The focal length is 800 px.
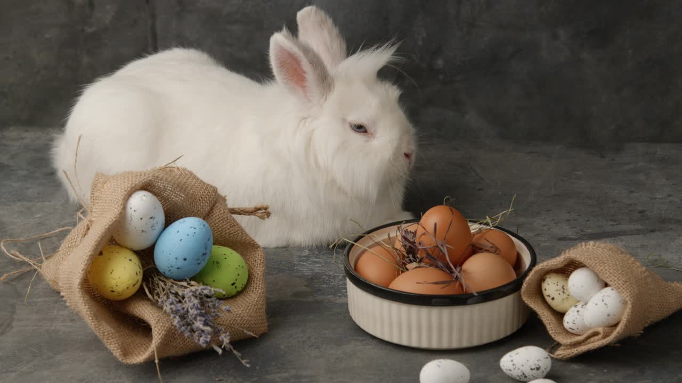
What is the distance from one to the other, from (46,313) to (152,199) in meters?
0.71

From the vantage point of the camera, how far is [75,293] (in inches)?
88.6

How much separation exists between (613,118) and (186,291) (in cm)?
321

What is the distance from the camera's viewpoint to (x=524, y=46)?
4.66 meters

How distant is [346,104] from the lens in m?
2.99

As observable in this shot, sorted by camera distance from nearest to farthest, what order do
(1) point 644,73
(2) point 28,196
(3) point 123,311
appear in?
(3) point 123,311 < (2) point 28,196 < (1) point 644,73

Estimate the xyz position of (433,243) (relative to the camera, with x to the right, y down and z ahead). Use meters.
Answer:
(0.28, 0.16, 2.43)

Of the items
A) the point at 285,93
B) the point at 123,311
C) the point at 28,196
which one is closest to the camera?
the point at 123,311

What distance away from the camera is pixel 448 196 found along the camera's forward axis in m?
3.44

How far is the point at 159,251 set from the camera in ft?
7.70

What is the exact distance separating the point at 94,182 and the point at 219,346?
2.11 feet

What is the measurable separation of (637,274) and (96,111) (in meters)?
2.34

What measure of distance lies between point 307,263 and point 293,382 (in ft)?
2.92

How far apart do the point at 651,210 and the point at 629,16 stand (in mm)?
1484

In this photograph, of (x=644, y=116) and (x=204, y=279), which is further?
(x=644, y=116)

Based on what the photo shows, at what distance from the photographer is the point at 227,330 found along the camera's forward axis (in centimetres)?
241

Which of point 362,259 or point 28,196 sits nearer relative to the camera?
point 362,259

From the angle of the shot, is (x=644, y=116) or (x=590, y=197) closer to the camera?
(x=590, y=197)

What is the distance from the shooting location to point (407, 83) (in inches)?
190

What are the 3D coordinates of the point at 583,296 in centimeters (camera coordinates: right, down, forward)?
(68, 29, 224)

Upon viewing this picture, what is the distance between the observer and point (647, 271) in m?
2.28

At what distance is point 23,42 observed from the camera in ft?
16.2

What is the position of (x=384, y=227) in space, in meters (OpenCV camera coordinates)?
(0.15, 0.12, 2.73)
